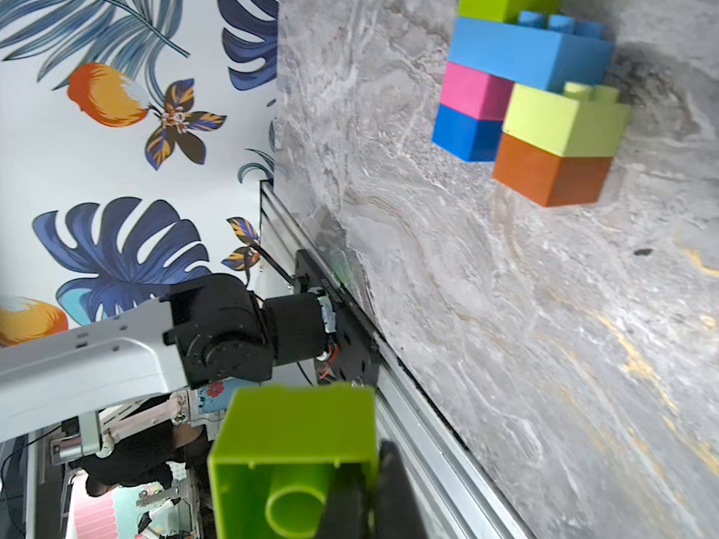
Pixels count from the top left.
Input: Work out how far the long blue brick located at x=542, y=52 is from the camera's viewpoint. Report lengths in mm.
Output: About 160 millimeters.
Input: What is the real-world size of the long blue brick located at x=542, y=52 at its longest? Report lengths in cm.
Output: About 6.8 centimeters.
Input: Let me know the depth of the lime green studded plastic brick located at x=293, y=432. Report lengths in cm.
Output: About 8.5 centimeters.
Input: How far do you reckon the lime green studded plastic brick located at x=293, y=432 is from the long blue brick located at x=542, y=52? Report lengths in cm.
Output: About 14.8 centimeters.
